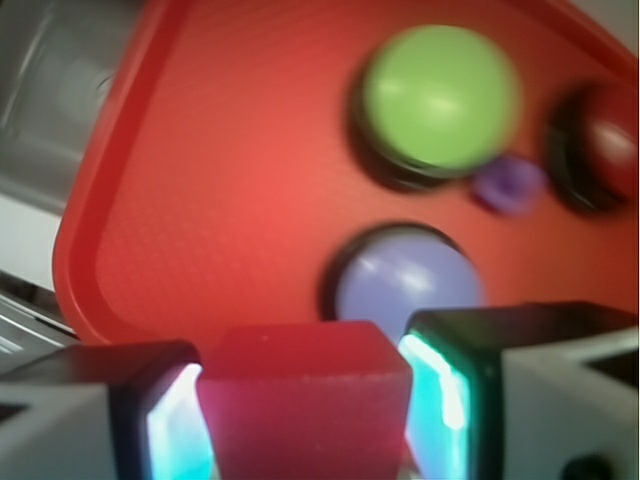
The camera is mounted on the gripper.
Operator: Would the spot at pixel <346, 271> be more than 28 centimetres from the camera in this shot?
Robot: no
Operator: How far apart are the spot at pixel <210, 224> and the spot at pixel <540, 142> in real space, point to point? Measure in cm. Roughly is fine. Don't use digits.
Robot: nineteen centimetres
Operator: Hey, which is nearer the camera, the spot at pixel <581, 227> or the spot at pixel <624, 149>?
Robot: the spot at pixel <624, 149>
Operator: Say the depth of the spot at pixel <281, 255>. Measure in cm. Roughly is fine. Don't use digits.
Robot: eighteen centimetres
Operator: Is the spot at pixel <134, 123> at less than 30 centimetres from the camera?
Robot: yes
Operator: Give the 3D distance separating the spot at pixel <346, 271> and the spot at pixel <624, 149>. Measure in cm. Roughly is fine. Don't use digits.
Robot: sixteen centimetres
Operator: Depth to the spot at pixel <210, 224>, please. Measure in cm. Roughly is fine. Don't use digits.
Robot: eighteen centimetres
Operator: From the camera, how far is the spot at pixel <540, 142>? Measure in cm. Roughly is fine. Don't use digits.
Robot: eighteen centimetres
